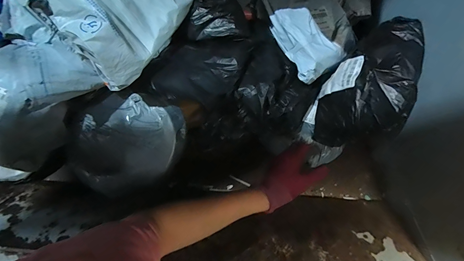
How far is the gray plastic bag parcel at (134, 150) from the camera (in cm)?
63.4
